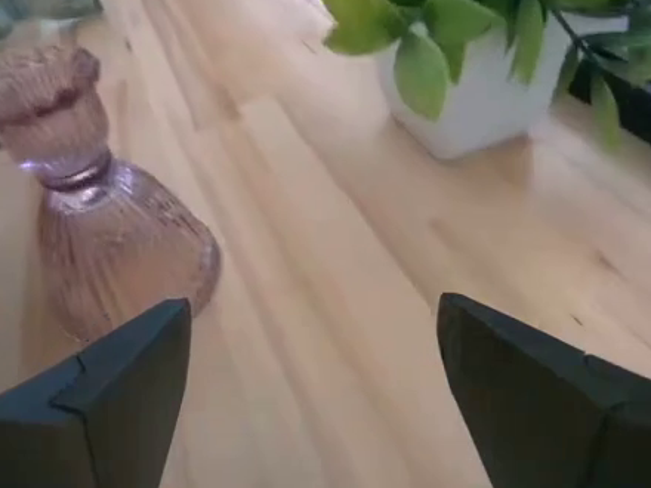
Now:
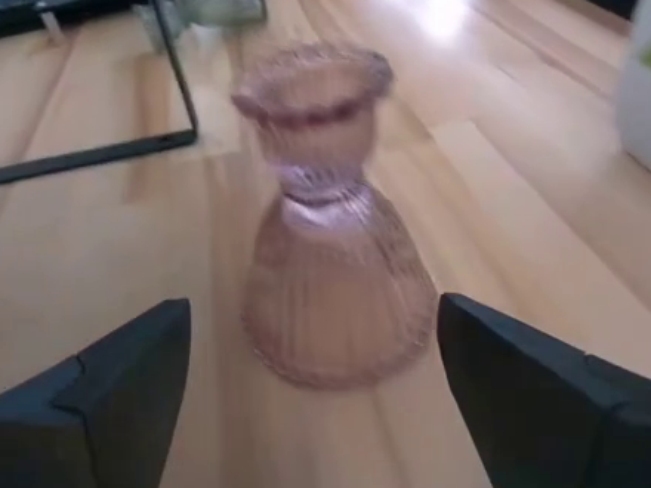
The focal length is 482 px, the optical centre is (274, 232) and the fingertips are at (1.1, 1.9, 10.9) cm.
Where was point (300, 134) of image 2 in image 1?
[35, 128]
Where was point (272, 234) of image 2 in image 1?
[48, 221]
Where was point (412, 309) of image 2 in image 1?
[188, 258]
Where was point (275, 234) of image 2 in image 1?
[50, 220]
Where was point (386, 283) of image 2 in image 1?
[160, 241]
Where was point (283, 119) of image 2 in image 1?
[16, 117]
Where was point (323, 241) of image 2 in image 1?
[91, 219]
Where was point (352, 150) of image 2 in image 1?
[90, 132]
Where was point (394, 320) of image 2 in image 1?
[172, 272]
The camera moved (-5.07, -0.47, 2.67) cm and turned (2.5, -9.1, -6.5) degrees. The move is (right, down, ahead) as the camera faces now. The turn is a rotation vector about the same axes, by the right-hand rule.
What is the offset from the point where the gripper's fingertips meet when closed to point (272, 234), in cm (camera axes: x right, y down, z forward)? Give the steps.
Same point in image 1: (48, 221)
Lens distortion: small
Without the rotation = (48, 221) rotated by (-2.5, 9.1, 6.5) degrees = (137, 222)
Disparity in x = 137 − 272 = -135 px
Pixels from centre = 137 − 274 = -137 px
Depth = (focal length × move right − pixels from centre × move ahead) ÷ disparity = (482 × (-5.07) − (-137) × 2.67) ÷ (-135) = (-2443.74 − (-365.79)) ÷ (-135) = -2077.95 ÷ (-135) = 15.4 cm
Right of the camera = (x − centre x) × depth ÷ focal length = (272 − 274) × 15.4 ÷ 482 = -0.1 cm
Down from the camera = (y − centre y) × depth ÷ focal length = (234 − 232) × 15.4 ÷ 482 = 0.1 cm
From the fingertips = (right, down, depth) − fingertips = (-0.1, 0.1, 15.4) − (1.1, 1.9, 10.9) = (-1.2, -1.8, 4.5) cm
Would closing now pinch that exact spot? no
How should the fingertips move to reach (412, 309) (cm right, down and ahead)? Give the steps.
Same point in image 1: (188, 258)
Lens distortion: small
Without the rotation = (188, 258) rotated by (-2.5, 9.1, 6.5) degrees = (262, 273)
Disparity in x = 262 − 412 = -150 px
Pixels from centre = 262 − 274 = -12 px
Depth = (focal length × move right − pixels from centre × move ahead) ÷ disparity = (482 × (-5.07) − (-12) × 2.67) ÷ (-150) = (-2443.74 − (-32.04)) ÷ (-150) = -2411.7 ÷ (-150) = 16.1 cm
Right of the camera = (x − centre x) × depth ÷ focal length = (412 − 274) × 16.1 ÷ 482 = 4.6 cm
Down from the camera = (y − centre y) × depth ÷ focal length = (309 − 232) × 16.1 ÷ 482 = 2.6 cm
From the fingertips = (right, down, depth) − fingertips = (4.6, 2.6, 16.1) − (1.1, 1.9, 10.9) = (3.5, 0.7, 5.2) cm
Would closing now pinch that exact spot? no
